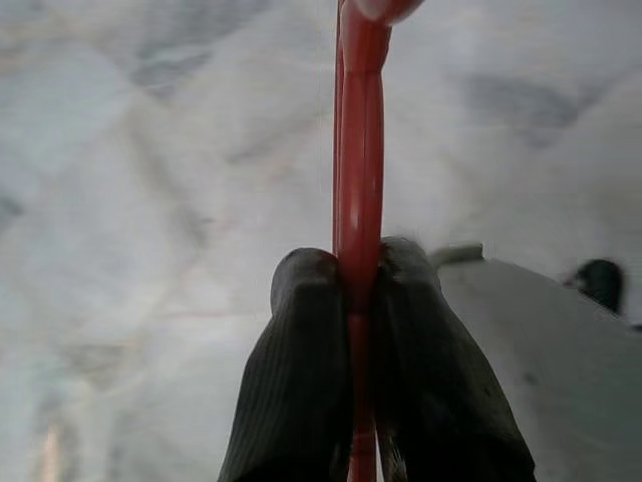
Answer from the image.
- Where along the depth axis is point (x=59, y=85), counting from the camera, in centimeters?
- 76.4 cm.
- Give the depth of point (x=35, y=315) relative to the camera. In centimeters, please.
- 77.4 cm.
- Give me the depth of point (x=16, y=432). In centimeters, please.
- 79.1 cm.
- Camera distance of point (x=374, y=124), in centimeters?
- 7.5 cm.
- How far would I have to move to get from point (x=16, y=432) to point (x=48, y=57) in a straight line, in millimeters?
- 736 mm.
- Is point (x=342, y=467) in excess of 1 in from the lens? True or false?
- True.
